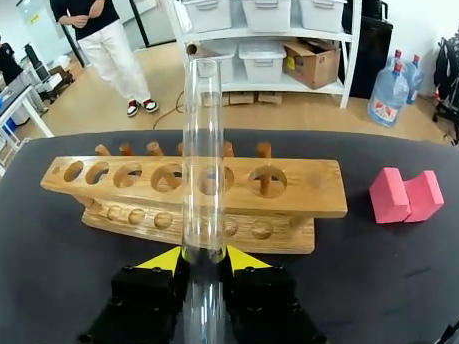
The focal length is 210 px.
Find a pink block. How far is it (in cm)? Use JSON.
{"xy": [390, 201], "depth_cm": 13.5}
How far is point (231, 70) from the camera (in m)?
1.343
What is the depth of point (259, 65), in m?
1.236
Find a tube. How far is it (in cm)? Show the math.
Position in the image: (204, 169)
Edges: (183, 230), (224, 230)
Apparent span = 224 - 183 = 41 px
True span ~ 1.9 cm
Depth = focal length * true span / apparent span = 210 * 1.9 / 41 = 9.7 cm
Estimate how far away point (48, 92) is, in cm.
253.7
